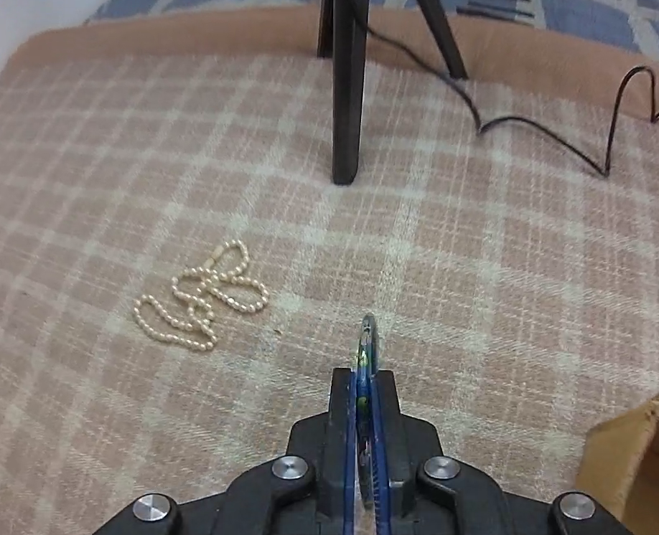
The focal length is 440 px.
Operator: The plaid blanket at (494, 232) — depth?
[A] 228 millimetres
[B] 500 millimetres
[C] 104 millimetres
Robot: A
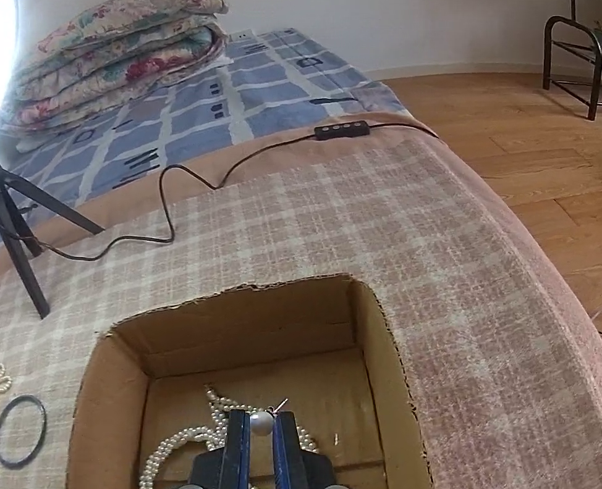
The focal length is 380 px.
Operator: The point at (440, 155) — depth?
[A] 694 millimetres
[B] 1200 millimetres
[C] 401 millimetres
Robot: C
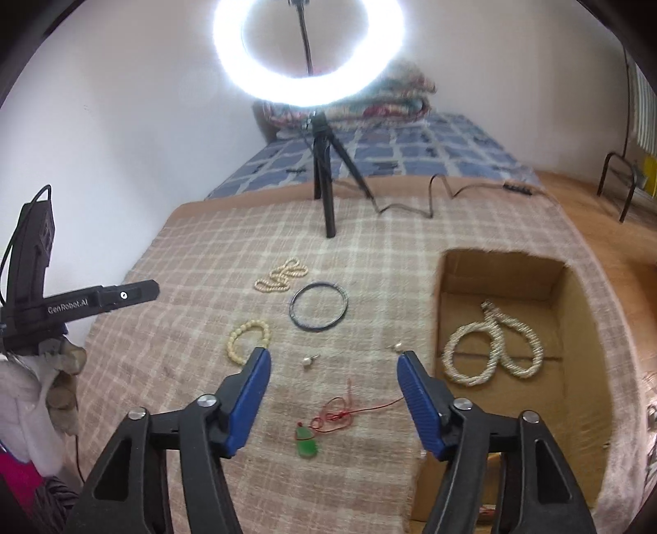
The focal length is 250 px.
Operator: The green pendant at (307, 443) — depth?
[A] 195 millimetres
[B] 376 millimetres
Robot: A
